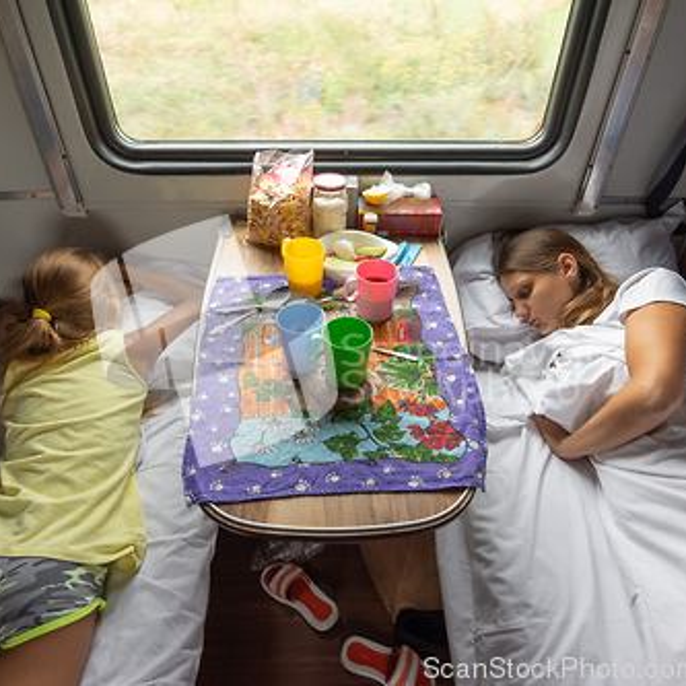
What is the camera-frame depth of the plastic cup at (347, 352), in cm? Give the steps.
Opposite edges: (343, 316), (357, 387)
Real size across the view ≈ 15.4 cm
Size in the image = √((357 - 343)² + (387 - 316)²) = 72 px
Focal length ≈ 530 px
Distance from the camera = focal length · real size / size in the image = 530 · 15.4 / 72 = 113.4 cm
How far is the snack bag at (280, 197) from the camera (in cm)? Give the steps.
Opposite edges: (282, 149), (277, 246)
Real size across the view ≈ 28.6 cm
Size in the image = √((282 - 277)² + (246 - 149)²) = 97 px
Distance from the camera = focal length · real size / size in the image = 530 · 28.6 / 97 = 156.3 cm
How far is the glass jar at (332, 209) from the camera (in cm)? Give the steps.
Opposite edges: (327, 172), (327, 234)
Real size across the view ≈ 18.4 cm
Size in the image = 234 - 172 = 62 px
Distance from the camera = focal length · real size / size in the image = 530 · 18.4 / 62 = 157.3 cm
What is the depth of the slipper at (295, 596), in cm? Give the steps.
Opposite edges: (268, 566), (331, 628)
Real size across the view ≈ 27.0 cm
Size in the image = √((331 - 268)² + (628 - 566)²) = 88 px
Distance from the camera = focal length · real size / size in the image = 530 · 27.0 / 88 = 162.6 cm
